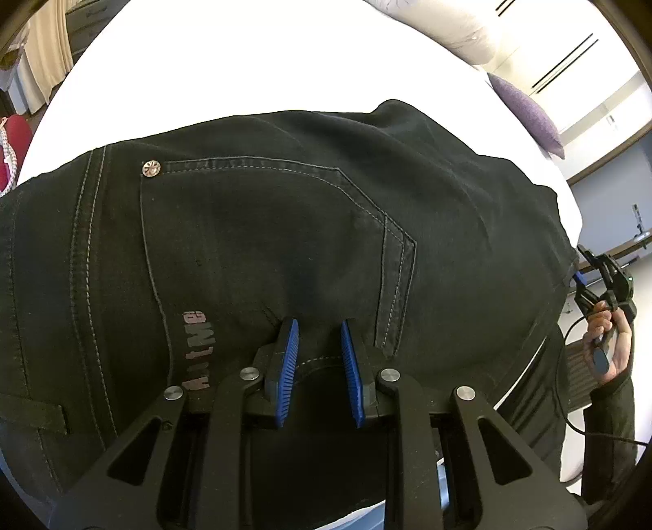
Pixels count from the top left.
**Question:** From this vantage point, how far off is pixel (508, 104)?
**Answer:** 63.7 cm

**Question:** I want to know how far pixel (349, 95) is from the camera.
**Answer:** 26.5 cm

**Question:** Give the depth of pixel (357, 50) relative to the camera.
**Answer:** 34.4 cm

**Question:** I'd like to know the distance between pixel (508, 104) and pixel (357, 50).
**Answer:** 77.9 cm

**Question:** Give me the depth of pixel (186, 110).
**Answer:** 17.6 cm

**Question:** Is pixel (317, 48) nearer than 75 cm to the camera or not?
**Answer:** Yes

